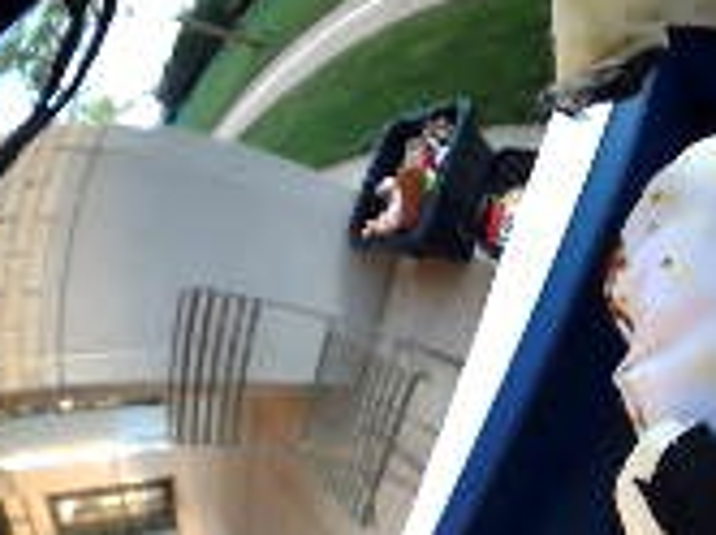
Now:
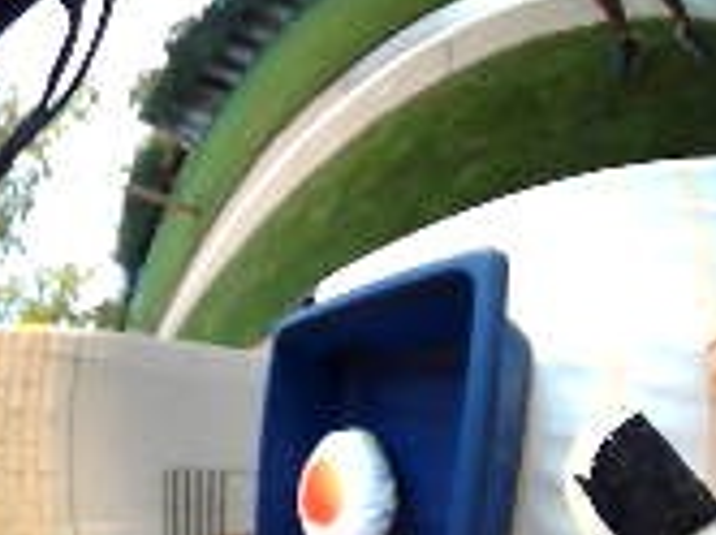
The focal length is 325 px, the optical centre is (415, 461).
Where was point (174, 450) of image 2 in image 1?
[197, 268]
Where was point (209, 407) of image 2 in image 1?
[250, 221]
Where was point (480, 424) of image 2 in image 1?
moved
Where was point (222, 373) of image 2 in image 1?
[274, 183]
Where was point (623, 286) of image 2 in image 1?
out of view
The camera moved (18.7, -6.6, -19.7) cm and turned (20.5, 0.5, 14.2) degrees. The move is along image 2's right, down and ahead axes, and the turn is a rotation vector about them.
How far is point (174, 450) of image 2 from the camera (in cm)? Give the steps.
In image 1: (197, 268)
Lens distortion: too large to triangulate
Depth ≈ 112.9 cm
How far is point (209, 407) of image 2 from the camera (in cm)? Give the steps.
In image 1: (250, 221)
Lens distortion: too large to triangulate
Depth ≈ 123.2 cm
